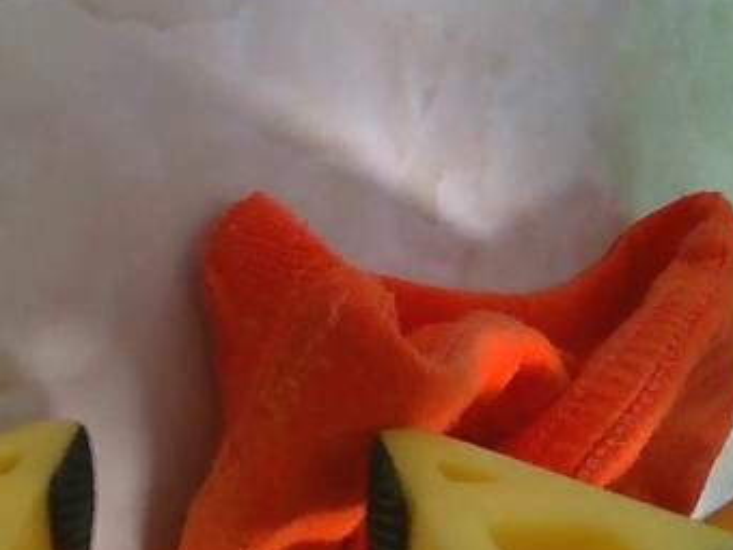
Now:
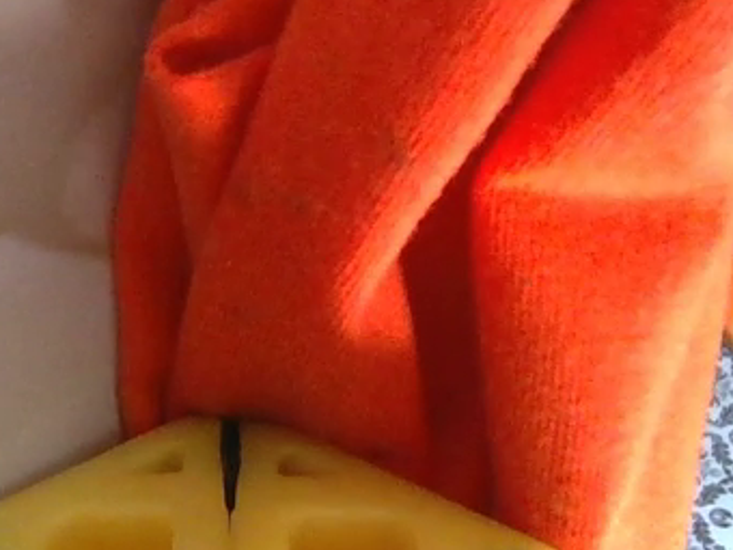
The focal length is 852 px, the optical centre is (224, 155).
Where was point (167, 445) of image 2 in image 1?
on the gripper
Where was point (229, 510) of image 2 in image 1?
on the gripper
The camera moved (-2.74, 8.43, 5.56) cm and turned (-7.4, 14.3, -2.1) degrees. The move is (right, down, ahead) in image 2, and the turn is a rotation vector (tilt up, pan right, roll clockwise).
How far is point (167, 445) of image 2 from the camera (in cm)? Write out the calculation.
Same point in image 1: it moves with the camera, so can't triangulate
Depth ≈ 8.5 cm
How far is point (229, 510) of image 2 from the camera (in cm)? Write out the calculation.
Same point in image 1: it moves with the camera, so can't triangulate
Depth ≈ 7.2 cm
